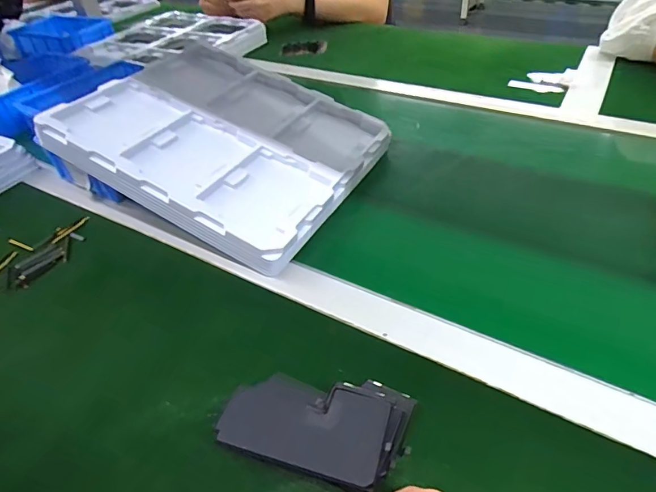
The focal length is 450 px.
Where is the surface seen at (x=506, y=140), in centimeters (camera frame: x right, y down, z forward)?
(23.7, -14.0, 59.3)

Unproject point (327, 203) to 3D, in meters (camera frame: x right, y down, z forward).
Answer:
(-0.001, -0.046, 0.482)

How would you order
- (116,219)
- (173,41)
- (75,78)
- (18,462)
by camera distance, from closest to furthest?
(18,462)
(116,219)
(75,78)
(173,41)

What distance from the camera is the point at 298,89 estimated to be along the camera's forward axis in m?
0.620

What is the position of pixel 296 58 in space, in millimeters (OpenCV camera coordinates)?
(-65, -385, 916)

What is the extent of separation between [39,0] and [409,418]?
62.92 inches

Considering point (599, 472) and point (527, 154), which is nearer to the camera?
point (599, 472)

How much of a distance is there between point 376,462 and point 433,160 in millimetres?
405

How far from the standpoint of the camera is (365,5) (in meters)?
1.026

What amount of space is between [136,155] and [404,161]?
1.065 ft

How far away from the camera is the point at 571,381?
1.085 ft

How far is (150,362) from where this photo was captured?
1.321 feet

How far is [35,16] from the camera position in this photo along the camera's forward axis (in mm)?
1253

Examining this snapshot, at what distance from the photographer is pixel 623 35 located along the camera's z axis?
0.737 metres

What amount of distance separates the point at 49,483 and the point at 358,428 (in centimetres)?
22.3

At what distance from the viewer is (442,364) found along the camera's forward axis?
35.1 cm

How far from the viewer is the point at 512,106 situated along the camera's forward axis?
0.659 meters

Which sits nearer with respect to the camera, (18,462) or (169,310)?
(18,462)

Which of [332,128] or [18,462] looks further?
[332,128]

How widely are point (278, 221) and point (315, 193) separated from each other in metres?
0.060

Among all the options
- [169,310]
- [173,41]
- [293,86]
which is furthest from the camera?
[173,41]

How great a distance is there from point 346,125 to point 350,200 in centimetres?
11.5

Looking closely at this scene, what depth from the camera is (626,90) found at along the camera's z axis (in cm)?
67.8
